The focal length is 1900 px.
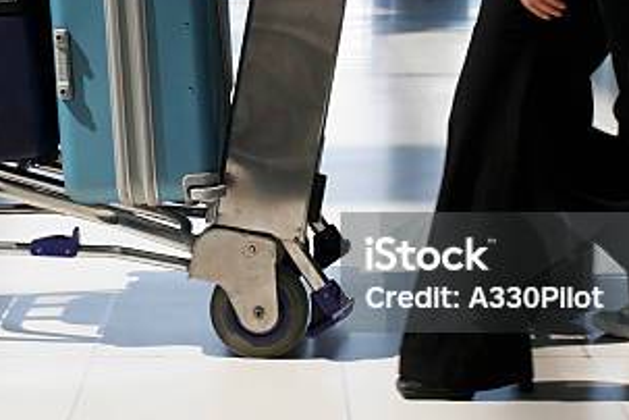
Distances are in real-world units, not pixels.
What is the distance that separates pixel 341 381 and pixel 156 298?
27.6 inches

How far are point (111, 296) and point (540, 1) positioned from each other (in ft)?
4.37

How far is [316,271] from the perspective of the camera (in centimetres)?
339

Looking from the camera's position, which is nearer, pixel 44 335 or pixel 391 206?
pixel 44 335

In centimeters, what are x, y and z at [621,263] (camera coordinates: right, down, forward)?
(56, 10, 349)

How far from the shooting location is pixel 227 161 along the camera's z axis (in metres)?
3.32

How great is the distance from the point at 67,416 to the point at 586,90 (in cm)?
101

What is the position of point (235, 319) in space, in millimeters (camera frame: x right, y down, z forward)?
(-141, 195, 3410)

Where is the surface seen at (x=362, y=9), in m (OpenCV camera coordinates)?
(0.26, -1.10, 10.45)

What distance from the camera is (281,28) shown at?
325 centimetres

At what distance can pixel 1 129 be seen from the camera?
11.0 ft

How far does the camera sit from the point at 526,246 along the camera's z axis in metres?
3.26

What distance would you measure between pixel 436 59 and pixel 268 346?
15.6 ft

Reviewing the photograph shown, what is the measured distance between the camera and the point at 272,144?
3.30 meters

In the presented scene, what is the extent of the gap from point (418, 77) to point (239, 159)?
4105mm

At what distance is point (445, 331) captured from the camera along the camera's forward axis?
3.14 meters

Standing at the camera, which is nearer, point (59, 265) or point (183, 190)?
point (183, 190)

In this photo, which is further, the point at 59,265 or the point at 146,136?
the point at 59,265

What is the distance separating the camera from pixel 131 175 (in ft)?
11.0

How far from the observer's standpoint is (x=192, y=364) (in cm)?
336

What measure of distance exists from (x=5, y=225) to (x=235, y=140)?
1407 millimetres
